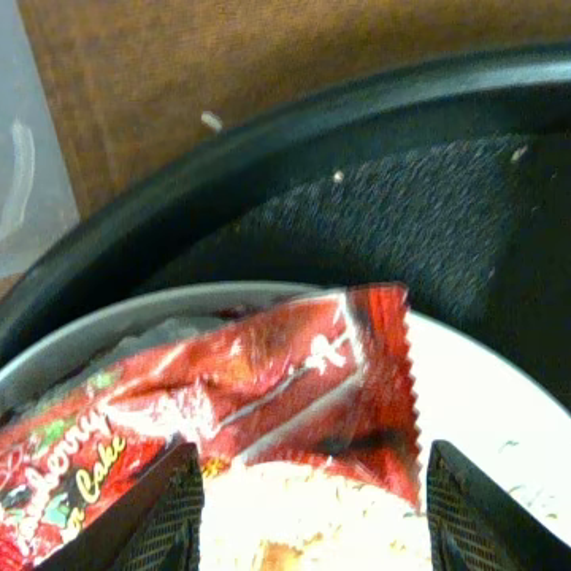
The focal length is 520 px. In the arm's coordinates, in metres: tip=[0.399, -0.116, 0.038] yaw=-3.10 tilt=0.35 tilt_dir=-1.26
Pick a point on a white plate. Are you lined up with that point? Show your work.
White plate: pixel (487, 411)
Where the gripper would land: (321, 435)
Error right in the image ≈ 0.040 m
Error up in the image ≈ -0.001 m
Image right, in the arm's axes = (cos(yaw), sin(yaw)) = (cos(-3.10), sin(-3.10)) = (-0.999, -0.042)
Image up, in the arm's axes = (-sin(yaw), cos(yaw)) = (0.042, -0.999)
Move = error right · image right + error up · image up = 0.040 · (-0.999, -0.042) + (-0.001) · (0.042, -0.999) = (-0.040, -0.001) m
Target = tip + move = (0.399, -0.116) + (-0.040, -0.001) = (0.359, -0.117) m
Distance to move = √((-0.040)² + (-0.001)²) = 0.040 m
Lined up (within 0.02 m)? 0.040 ≥ 0.02, so no
